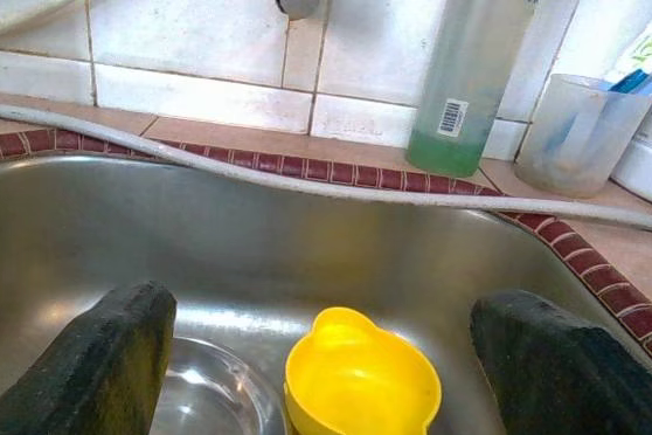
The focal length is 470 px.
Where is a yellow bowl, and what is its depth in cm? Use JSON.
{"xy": [362, 392], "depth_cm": 34.4}
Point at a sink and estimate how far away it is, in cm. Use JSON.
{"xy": [48, 234], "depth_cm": 34.4}
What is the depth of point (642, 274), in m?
0.288
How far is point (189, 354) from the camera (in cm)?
36.5
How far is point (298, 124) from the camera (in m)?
0.420
